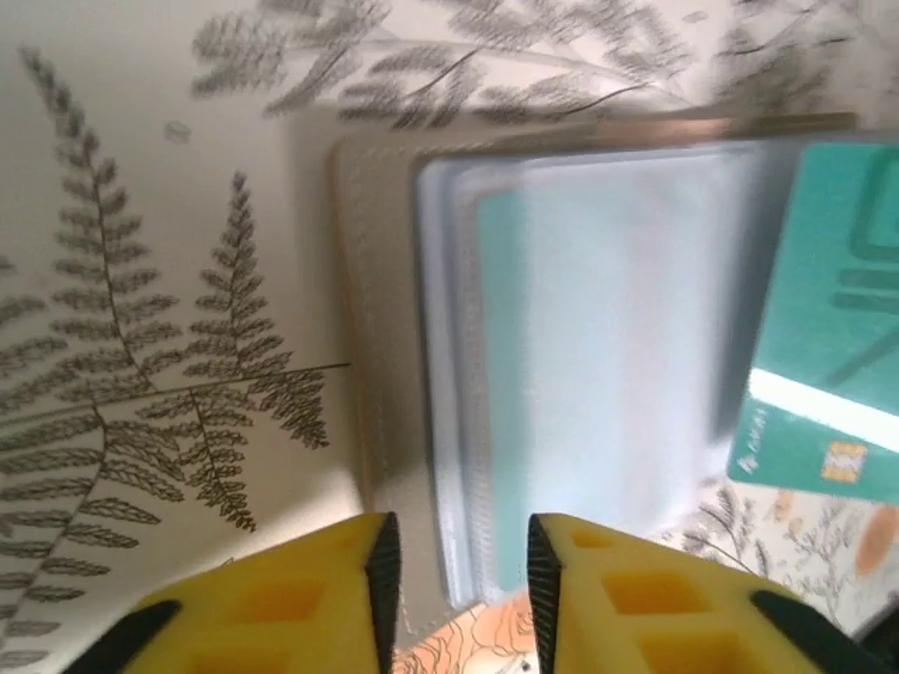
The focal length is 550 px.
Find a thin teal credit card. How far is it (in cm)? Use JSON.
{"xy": [829, 323], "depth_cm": 12.3}
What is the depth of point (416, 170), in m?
0.100
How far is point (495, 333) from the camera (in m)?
0.102
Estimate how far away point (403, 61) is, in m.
0.094
